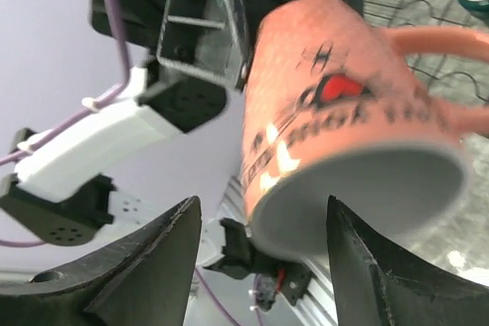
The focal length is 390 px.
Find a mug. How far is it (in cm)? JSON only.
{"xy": [342, 122], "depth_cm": 10.0}
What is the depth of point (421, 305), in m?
0.052
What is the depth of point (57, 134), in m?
0.398
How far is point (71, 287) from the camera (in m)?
0.064
